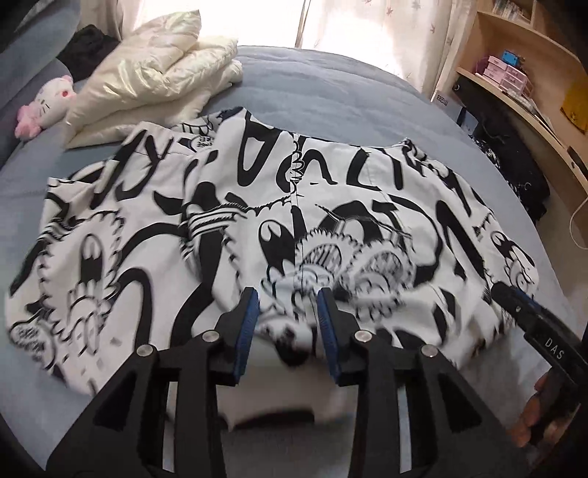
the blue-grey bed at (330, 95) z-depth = 53 centimeters.
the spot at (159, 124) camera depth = 27 centimeters.
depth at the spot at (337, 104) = 49 centimeters.
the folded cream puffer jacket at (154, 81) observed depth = 23 centimeters.
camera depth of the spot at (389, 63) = 104 centimeters.
